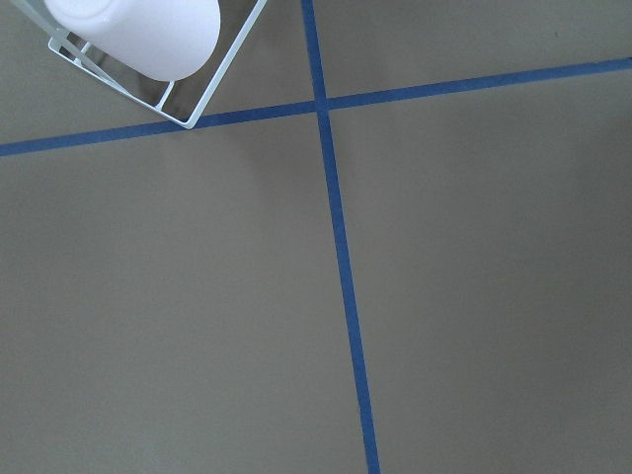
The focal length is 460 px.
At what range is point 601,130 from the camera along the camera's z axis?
38.4cm

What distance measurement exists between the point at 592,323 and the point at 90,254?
41.9cm

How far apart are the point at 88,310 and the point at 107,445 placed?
11.2cm

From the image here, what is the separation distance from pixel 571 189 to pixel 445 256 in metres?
0.119

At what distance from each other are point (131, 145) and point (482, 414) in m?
0.364

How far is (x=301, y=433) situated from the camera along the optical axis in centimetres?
37.5

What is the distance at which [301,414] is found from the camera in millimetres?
376

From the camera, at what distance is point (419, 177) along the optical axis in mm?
382

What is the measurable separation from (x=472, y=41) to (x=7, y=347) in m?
0.462

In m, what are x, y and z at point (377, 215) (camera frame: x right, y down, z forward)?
(0.051, -0.020, 0.381)

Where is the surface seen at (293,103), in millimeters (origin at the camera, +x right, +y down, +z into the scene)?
(-19, -114, 383)

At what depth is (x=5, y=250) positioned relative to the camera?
378 mm

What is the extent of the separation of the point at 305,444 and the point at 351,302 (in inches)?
4.79

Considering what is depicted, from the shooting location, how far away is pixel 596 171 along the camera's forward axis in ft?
1.255

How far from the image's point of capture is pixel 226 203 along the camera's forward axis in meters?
0.380

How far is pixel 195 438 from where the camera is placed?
0.375 m

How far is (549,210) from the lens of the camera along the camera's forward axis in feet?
1.252

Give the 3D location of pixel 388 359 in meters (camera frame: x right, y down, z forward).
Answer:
(0.059, 0.099, 0.377)
